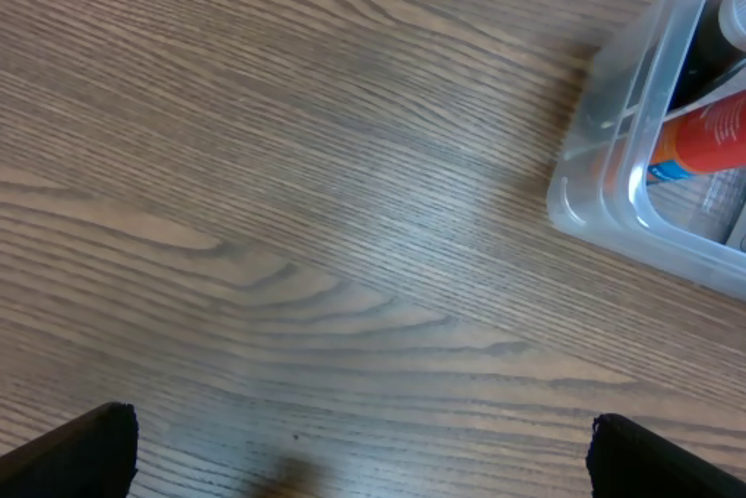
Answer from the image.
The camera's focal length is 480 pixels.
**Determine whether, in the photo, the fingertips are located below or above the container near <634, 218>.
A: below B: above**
A: below

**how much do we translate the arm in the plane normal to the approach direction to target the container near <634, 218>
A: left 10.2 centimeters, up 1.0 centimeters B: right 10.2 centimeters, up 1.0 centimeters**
B: right 10.2 centimeters, up 1.0 centimeters

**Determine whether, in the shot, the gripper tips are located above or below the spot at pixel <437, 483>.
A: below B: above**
B: above

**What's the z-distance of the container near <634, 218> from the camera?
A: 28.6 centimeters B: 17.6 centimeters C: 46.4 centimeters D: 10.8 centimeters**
B: 17.6 centimeters

